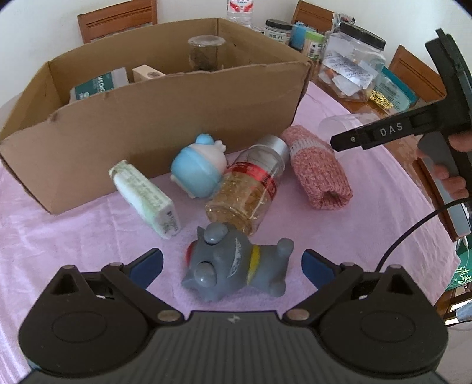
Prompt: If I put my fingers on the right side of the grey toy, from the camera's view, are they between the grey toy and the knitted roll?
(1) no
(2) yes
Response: 2

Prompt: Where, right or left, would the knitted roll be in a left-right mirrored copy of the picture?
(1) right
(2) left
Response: 2

